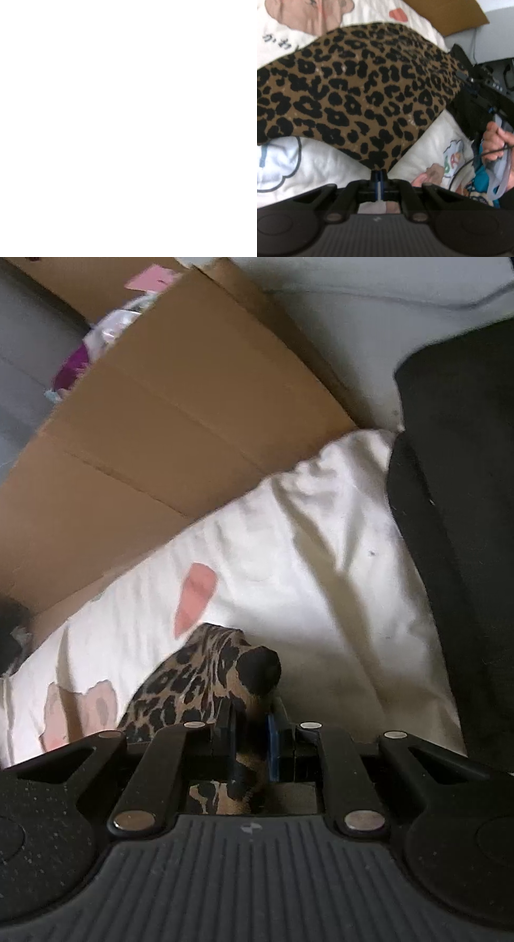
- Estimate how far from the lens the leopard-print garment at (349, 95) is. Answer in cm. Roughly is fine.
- 17 cm.
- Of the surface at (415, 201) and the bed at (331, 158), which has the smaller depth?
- The surface at (415, 201).
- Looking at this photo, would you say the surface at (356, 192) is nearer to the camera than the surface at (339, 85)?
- Yep.
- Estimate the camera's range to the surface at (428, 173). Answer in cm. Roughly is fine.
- 26 cm.
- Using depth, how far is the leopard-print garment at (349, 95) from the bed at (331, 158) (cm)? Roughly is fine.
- 8 cm.
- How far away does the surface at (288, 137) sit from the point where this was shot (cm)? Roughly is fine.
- 13 cm.
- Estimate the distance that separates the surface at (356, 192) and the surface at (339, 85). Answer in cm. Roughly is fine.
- 13 cm.
